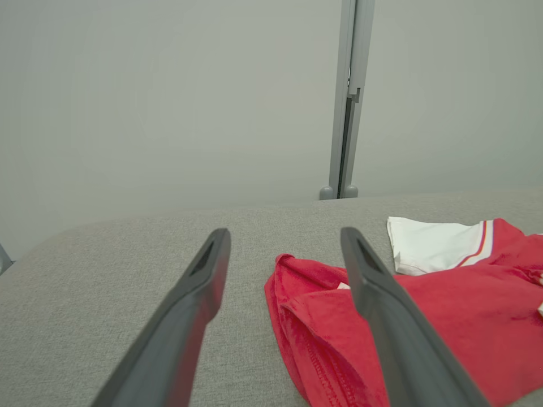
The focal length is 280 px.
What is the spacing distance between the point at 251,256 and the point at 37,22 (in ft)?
2.167

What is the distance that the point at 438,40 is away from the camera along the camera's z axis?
63.5 cm

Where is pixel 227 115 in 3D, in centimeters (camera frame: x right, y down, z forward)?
(-10.6, -21.4, 68.9)

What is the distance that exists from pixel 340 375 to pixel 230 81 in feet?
2.088

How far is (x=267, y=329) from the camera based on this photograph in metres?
0.240

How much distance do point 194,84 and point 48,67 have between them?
0.989 feet

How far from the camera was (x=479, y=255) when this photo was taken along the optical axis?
282 mm

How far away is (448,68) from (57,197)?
1055mm

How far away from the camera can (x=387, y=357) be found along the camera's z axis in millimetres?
63

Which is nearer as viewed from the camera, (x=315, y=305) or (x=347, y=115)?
(x=315, y=305)

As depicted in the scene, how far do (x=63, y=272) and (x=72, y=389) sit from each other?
174mm

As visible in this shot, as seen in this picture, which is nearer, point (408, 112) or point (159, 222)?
point (159, 222)

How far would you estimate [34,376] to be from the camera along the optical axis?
0.729ft

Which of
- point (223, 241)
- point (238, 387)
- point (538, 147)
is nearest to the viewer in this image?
point (223, 241)

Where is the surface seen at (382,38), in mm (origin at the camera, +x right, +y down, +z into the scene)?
(255, -383, 629)

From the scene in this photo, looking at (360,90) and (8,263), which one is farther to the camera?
(8,263)

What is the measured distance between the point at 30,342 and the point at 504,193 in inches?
27.51

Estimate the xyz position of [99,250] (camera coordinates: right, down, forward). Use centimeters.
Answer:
(-22.8, 6.3, 37.7)

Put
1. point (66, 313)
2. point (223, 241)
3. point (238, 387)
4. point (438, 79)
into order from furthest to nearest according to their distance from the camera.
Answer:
point (438, 79), point (66, 313), point (238, 387), point (223, 241)

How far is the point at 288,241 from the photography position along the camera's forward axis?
1.166 feet

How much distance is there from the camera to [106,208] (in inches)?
30.56

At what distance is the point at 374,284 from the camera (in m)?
0.075

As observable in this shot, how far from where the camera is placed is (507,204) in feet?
1.409
